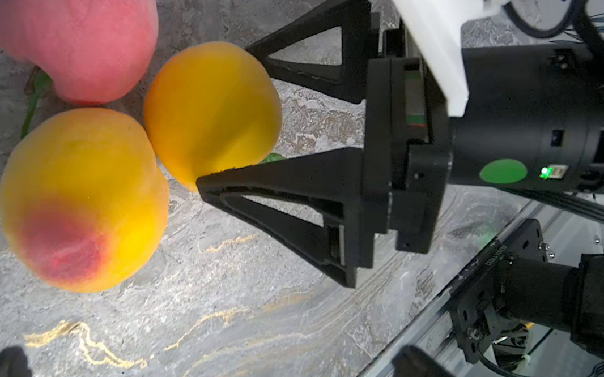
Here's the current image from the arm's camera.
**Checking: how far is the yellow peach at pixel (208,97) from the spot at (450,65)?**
0.102 m

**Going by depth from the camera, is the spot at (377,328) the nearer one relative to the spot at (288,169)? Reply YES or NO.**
NO

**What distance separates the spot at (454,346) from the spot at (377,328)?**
0.119 m

